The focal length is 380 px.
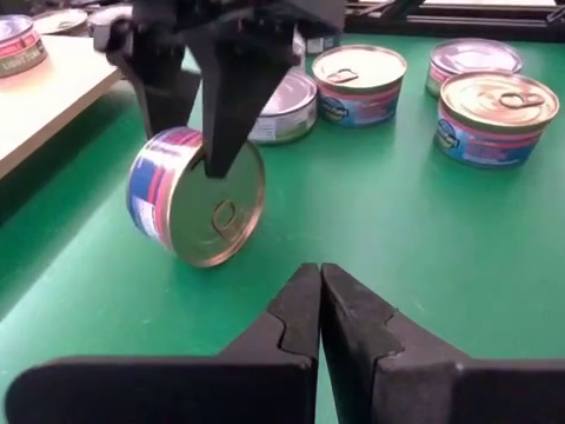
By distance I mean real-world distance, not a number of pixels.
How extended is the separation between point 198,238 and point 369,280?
4.27 inches

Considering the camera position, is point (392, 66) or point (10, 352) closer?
point (10, 352)

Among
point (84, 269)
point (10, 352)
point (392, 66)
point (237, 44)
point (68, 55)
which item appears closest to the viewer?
point (237, 44)

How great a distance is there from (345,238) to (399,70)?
17.6cm

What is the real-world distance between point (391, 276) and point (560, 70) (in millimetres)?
339

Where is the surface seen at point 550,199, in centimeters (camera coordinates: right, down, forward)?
(19.6, -0.9, 27.3)

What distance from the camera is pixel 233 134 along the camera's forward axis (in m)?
0.212

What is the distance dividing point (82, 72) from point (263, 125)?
0.663 ft

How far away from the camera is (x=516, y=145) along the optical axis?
0.920 ft

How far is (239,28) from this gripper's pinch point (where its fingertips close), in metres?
0.135

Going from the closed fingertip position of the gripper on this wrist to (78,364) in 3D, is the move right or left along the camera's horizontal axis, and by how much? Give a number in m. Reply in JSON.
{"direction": "left", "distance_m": 0.030}

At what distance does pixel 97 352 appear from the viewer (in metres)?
0.217

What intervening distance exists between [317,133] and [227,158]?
0.509ft

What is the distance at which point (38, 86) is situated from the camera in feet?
1.203

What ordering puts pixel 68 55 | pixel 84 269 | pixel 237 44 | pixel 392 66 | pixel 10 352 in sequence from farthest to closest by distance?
pixel 68 55, pixel 392 66, pixel 84 269, pixel 10 352, pixel 237 44

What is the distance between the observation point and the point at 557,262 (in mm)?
236

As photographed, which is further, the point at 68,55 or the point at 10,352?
the point at 68,55

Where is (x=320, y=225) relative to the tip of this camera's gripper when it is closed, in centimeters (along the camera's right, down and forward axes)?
(1.6, -1.1, 16.4)

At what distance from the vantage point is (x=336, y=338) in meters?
0.081

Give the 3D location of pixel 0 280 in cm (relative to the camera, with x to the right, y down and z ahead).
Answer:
(-19.3, 4.7, 26.0)

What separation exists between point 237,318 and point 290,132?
17.6 centimetres

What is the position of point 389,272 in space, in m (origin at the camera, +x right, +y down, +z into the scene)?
(0.068, 0.038, 0.240)

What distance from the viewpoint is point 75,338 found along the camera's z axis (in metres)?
0.224

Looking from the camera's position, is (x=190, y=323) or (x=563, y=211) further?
(x=563, y=211)

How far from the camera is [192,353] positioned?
21.3 cm

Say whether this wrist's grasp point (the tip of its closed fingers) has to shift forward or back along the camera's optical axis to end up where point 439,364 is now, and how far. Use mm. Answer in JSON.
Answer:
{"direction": "back", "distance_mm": 68}

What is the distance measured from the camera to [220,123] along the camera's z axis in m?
0.206
